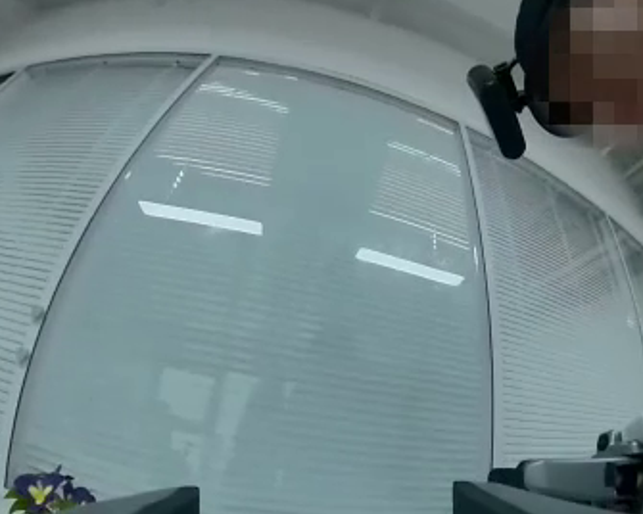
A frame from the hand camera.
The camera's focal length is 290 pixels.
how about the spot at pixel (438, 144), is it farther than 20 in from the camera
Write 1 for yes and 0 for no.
1

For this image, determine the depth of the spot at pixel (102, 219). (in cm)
approx. 65.6 cm

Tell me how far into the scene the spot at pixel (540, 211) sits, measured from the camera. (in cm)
approx. 108.9 cm

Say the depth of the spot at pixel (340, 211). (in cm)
approx. 80.2 cm

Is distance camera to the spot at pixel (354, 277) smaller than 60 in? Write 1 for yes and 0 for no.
1

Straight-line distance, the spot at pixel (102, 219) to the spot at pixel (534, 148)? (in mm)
approx. 1856 mm

